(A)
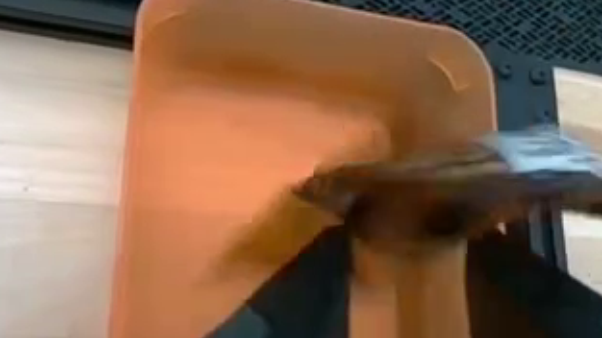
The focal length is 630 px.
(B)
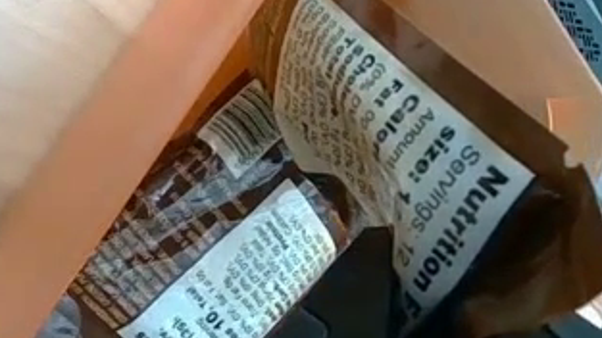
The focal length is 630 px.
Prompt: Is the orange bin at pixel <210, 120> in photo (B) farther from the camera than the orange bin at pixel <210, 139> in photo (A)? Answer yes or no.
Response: no

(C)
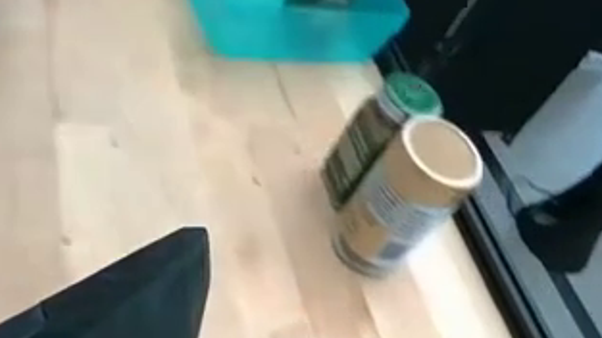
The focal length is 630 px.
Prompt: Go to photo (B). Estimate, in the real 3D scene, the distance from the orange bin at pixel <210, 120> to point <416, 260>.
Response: about 90 mm

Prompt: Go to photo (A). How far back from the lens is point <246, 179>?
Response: about 251 mm

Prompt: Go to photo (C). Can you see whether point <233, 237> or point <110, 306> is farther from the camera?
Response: point <233, 237>

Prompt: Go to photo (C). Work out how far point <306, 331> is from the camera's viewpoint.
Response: about 401 mm

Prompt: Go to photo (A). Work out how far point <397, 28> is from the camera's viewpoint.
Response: about 225 mm

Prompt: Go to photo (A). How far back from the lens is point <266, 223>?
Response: about 249 mm

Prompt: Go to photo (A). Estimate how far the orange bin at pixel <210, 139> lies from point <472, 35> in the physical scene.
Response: about 493 mm

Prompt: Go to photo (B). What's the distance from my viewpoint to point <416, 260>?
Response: about 90 mm

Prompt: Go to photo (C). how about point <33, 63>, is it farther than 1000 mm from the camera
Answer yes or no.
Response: no

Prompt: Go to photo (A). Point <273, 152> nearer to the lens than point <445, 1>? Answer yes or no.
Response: yes

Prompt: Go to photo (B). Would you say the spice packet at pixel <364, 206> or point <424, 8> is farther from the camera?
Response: point <424, 8>

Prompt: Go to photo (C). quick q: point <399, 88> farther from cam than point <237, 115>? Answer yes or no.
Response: no

